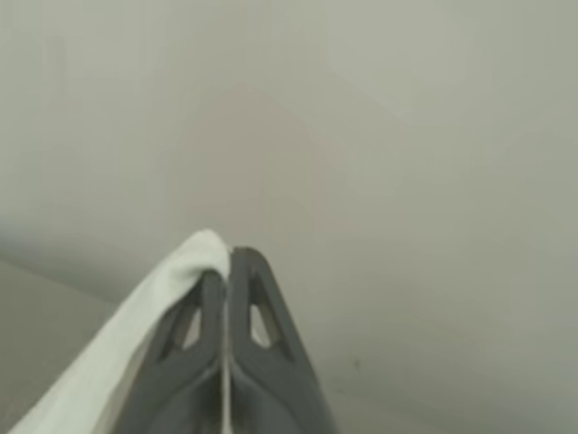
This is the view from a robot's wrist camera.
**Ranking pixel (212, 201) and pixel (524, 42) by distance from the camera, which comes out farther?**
It would be pixel (212, 201).

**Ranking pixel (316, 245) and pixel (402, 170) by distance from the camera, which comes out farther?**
It would be pixel (316, 245).

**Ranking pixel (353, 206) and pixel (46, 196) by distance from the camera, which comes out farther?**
It would be pixel (46, 196).

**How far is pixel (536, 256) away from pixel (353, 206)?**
roughly 10.7 cm

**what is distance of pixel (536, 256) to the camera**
I'd say 36.1 cm.

